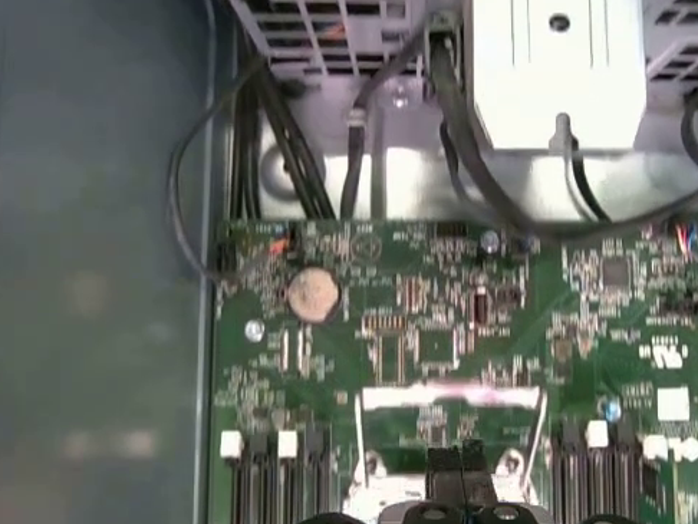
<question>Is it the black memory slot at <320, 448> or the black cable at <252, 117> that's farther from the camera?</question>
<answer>The black cable is more distant.</answer>
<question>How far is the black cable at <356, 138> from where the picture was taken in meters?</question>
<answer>Roughly 0.250 meters.</answer>
